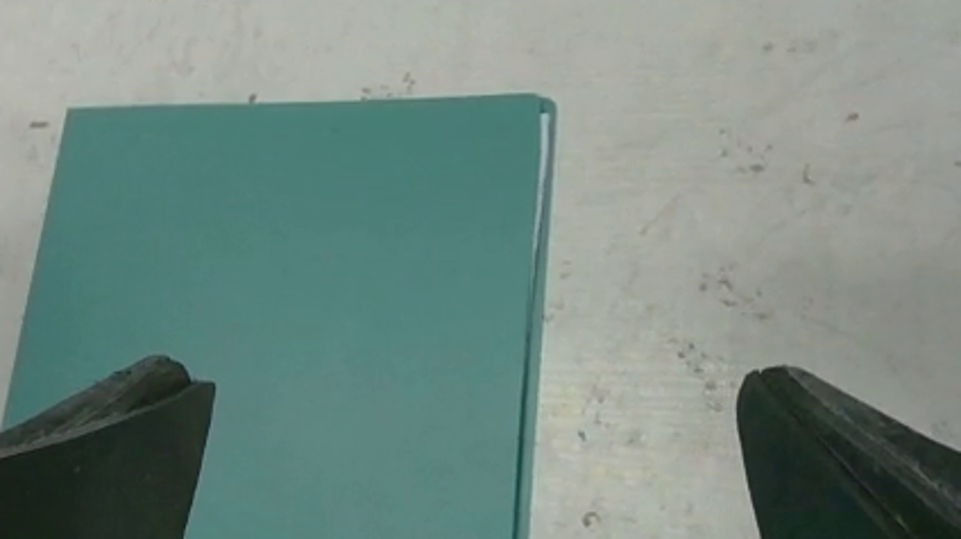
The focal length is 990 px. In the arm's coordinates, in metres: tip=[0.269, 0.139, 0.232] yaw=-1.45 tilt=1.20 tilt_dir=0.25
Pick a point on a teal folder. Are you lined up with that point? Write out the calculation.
Teal folder: pixel (298, 245)
Where the gripper would land if lowered straight down: (671, 489)
Offset right in the image: about -0.160 m
Offset up in the image: about 0.109 m
Image right, in the arm's axes = (cos(yaw), sin(yaw)) = (cos(-1.45), sin(-1.45)) = (0.121, -0.993)
Image up, in the arm's axes = (-sin(yaw), cos(yaw)) = (0.993, 0.121)
Move = offset right * image right + offset up * image up = -0.160 * (0.121, -0.993) + 0.109 * (0.993, 0.121) = (0.089, 0.172) m
Target = tip + move = (0.269, 0.139) + (0.089, 0.172) = (0.358, 0.311) m
Distance to move = sqrt(0.089^2 + 0.172^2) = 0.194 m
Lined up (within 0.02 m)? 0.194 >= 0.02, so no
